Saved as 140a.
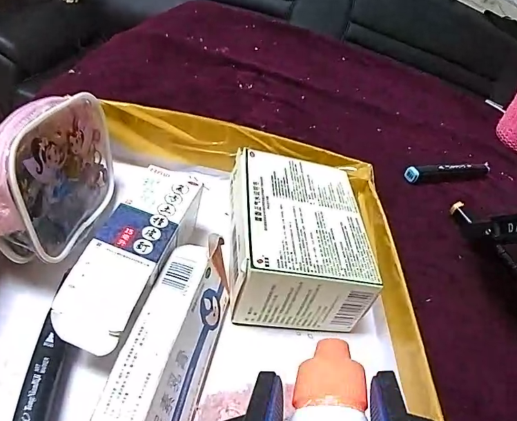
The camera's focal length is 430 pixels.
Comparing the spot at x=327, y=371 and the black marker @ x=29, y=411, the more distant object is the black marker @ x=29, y=411.
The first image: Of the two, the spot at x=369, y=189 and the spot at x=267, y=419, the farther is the spot at x=369, y=189.
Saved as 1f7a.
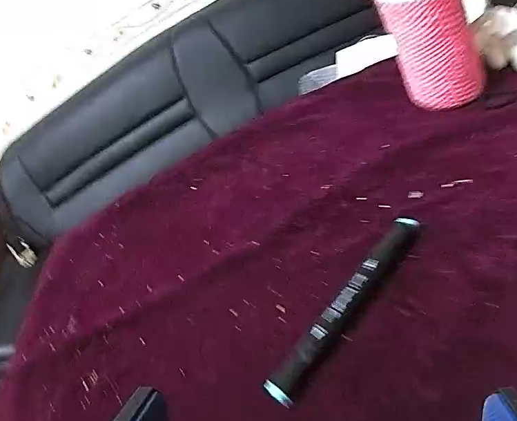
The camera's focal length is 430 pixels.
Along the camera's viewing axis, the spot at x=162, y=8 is 1372mm out.
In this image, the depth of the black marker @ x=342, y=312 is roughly 237mm.
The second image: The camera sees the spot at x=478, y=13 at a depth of 369mm.
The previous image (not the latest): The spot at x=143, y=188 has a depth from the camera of 221mm.
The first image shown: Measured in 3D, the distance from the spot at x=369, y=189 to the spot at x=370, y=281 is 92mm.
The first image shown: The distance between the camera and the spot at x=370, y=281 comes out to 199mm.
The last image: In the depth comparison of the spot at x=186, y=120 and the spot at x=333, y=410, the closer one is the spot at x=333, y=410.
